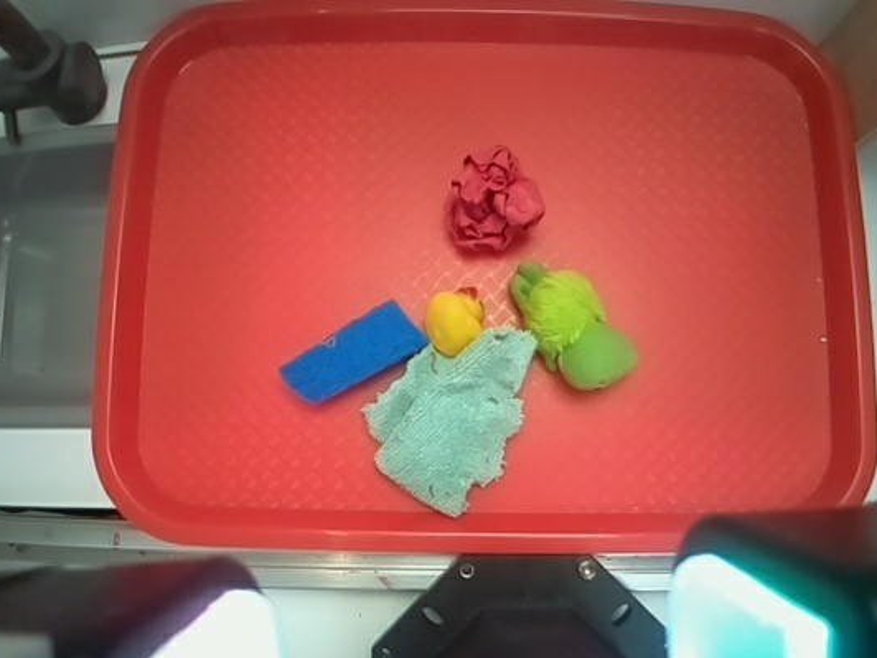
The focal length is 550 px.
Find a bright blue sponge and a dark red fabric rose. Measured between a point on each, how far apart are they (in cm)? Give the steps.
Bright blue sponge: pixel (355, 352), depth: about 26.6 cm
Dark red fabric rose: pixel (493, 198), depth: about 26.1 cm
Difference in the image plane: about 10.0 cm
Depth difference = 26.6 - 26.1 = 0.5 cm
Distance = sqrt(difference in the image plane^2 + depth difference^2) = sqrt(10.0^2 + 0.5^2) = 10.0 cm
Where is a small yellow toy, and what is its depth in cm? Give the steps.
Position in the image: (454, 322)
Edges: (424, 327), (484, 318)
Apparent size = sqrt((484 - 424)^2 + (327 - 318)^2) = 61 px
Physical size: about 3.0 cm
Distance from the camera = focal length * physical size / apparent size = 550 * 3.0 / 61 = 27.0 cm
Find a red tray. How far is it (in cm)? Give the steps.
Position in the image: (719, 332)
Edges: (103, 276), (866, 276)
Apparent size = 866 - 103 = 763 px
Physical size: about 40.9 cm
Distance from the camera = focal length * physical size / apparent size = 550 * 40.9 / 763 = 29.5 cm
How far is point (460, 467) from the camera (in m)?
0.27
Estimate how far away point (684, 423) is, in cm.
28.9
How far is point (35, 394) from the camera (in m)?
0.28
